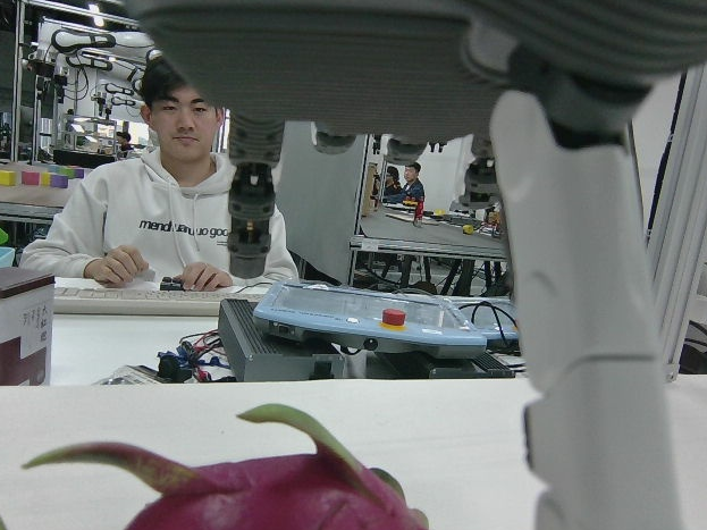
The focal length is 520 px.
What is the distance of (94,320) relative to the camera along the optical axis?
32.79 inches

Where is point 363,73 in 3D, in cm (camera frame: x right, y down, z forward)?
(0.2, -3.3, 9.0)

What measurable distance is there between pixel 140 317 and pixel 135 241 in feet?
1.546

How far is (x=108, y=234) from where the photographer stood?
127.6cm

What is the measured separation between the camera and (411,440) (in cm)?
42.2

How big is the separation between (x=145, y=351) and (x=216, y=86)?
0.718 meters

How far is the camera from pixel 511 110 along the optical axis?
78mm

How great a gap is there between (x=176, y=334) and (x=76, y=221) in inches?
24.50

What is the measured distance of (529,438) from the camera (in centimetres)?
8.2

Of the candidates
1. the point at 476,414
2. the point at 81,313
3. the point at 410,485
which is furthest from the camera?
the point at 81,313

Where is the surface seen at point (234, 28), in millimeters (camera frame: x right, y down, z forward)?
(-18, -36, 80)

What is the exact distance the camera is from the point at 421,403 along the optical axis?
491 mm

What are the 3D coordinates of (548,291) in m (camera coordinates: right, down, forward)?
(0.028, 0.004, 0.074)

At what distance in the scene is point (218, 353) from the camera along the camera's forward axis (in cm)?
75.3

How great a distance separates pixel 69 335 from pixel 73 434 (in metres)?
0.448

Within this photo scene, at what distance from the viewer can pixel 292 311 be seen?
26.31 inches

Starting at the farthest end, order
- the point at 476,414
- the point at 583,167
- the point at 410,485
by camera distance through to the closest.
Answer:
the point at 476,414
the point at 410,485
the point at 583,167

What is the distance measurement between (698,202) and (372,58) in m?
0.684

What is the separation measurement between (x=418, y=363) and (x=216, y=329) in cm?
36.8

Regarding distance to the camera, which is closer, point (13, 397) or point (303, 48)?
point (303, 48)

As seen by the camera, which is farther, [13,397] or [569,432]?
[13,397]

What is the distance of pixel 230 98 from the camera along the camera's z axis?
9.7cm
